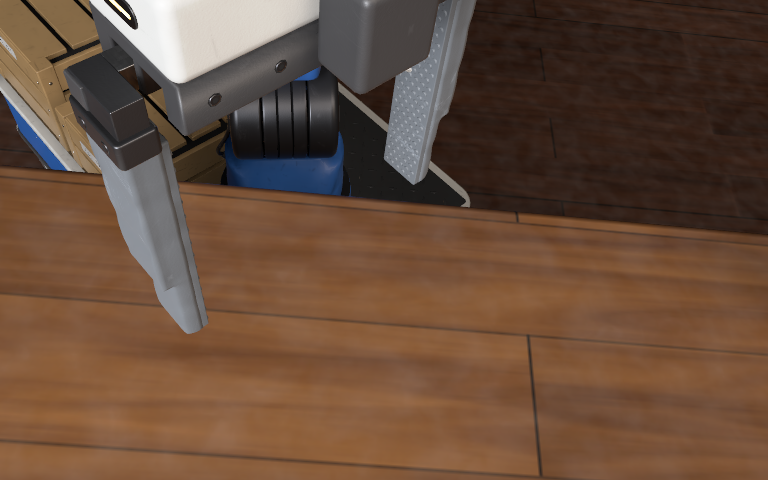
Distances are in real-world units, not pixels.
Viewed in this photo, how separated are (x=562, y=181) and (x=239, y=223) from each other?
1.229 metres

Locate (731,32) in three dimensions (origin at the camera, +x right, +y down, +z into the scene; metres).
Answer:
(1.061, -0.633, 2.138)

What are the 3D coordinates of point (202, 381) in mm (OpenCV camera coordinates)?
(-142, 110, 546)

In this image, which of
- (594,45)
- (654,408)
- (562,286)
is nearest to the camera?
(654,408)

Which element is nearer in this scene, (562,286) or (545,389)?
(545,389)

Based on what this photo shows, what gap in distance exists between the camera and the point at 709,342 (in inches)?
24.11

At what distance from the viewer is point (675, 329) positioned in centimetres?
61.7

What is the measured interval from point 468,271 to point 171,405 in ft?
0.902

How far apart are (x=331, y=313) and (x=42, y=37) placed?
88.0cm

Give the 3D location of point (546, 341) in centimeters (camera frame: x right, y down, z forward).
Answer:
(13.8, 8.6, 59.7)

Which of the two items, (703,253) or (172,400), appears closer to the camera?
(172,400)

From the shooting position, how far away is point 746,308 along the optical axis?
0.637 m

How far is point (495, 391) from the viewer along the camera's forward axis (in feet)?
1.857

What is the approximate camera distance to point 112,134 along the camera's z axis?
0.203 m

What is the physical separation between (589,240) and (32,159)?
1.377m

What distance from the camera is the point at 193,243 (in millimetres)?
619

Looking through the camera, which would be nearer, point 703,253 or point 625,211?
point 703,253

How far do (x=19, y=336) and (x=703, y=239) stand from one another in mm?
615

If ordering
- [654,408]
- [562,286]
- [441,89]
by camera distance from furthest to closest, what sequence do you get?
1. [562,286]
2. [654,408]
3. [441,89]

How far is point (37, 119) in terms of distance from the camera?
1.314 metres

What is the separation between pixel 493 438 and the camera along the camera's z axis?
0.543 meters

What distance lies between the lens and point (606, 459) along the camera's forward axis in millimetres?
542

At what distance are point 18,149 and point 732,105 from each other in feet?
6.051
